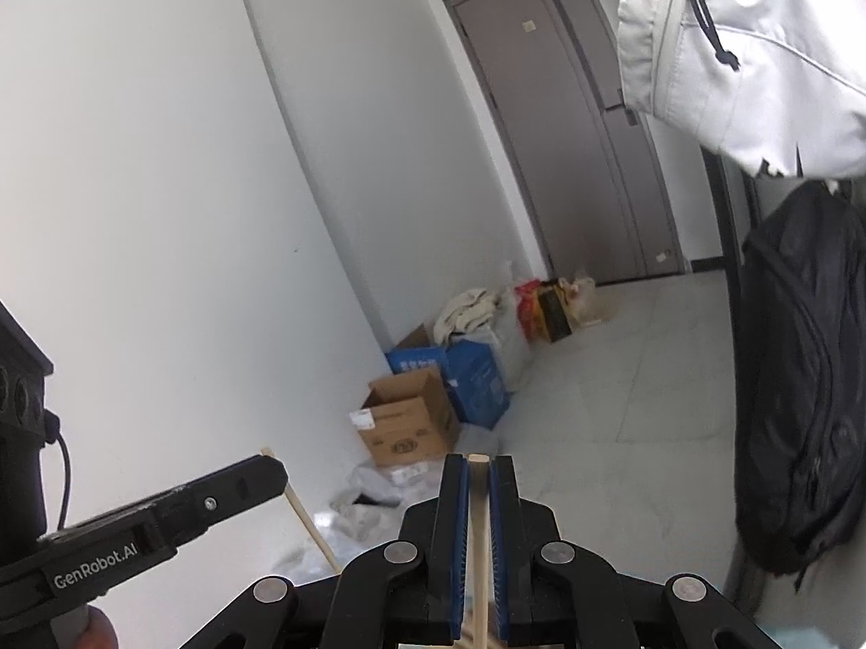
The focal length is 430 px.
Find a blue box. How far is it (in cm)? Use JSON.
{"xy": [469, 371], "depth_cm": 141.1}
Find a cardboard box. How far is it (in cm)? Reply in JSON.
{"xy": [407, 421], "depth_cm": 118.3}
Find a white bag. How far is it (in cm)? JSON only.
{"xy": [790, 80], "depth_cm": 17.0}
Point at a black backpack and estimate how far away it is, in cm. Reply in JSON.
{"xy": [813, 285], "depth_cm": 27.1}
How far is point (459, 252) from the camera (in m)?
1.922
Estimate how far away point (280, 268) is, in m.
1.111
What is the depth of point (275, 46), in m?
1.061
